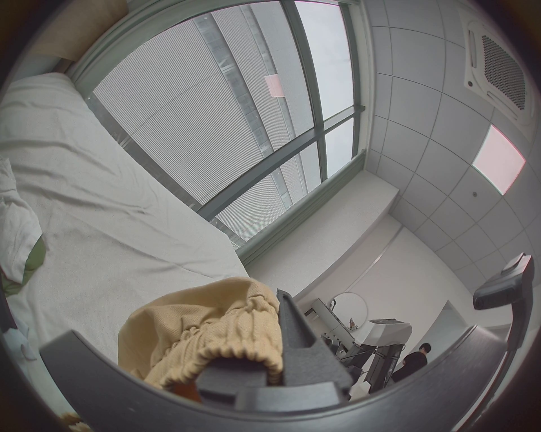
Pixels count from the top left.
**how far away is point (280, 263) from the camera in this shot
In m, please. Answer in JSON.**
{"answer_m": 2.02}

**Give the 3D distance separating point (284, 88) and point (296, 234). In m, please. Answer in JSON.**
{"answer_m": 1.85}

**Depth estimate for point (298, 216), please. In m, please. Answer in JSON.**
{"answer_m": 2.06}

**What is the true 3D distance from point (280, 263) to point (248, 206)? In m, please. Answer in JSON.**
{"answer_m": 0.97}

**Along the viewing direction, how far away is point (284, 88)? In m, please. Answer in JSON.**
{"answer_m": 1.06}

